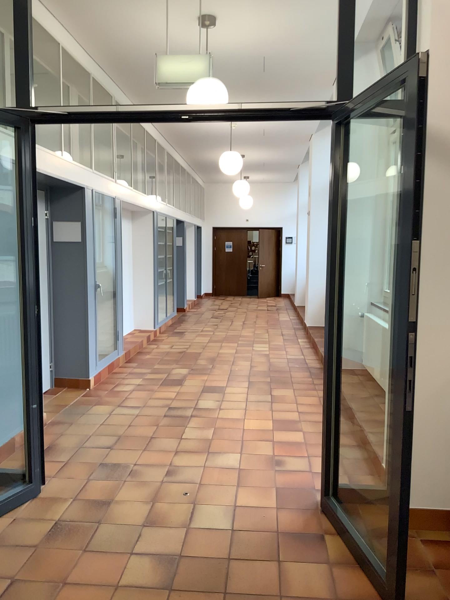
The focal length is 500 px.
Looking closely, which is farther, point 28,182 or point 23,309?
point 23,309

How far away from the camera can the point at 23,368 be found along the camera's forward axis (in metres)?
3.66

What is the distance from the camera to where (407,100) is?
2.00m

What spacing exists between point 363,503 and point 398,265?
1598mm

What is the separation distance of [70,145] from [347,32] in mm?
3109

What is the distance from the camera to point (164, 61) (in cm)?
310

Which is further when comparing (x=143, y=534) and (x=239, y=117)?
(x=239, y=117)

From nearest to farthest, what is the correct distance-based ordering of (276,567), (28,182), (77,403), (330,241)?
(276,567) < (330,241) < (28,182) < (77,403)

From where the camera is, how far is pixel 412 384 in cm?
210

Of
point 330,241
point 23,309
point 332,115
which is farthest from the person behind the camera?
point 23,309

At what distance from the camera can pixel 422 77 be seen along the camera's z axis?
2.02m

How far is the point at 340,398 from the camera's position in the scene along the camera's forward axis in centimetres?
441

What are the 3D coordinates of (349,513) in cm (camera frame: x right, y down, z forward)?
(70, 123, 279)

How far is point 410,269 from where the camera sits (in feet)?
6.46

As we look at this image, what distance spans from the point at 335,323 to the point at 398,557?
122 centimetres

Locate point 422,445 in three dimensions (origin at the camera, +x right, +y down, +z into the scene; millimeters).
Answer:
(1054, 809, 2660)

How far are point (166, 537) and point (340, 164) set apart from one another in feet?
7.37

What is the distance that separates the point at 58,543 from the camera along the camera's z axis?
8.51ft

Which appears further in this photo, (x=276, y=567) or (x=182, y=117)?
(x=182, y=117)

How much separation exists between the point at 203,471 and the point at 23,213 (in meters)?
2.06

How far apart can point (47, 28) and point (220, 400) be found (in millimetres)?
3684

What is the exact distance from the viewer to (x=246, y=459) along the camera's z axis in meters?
3.62

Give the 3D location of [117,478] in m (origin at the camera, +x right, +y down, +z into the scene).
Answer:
(-0.71, 1.22, 3.31)
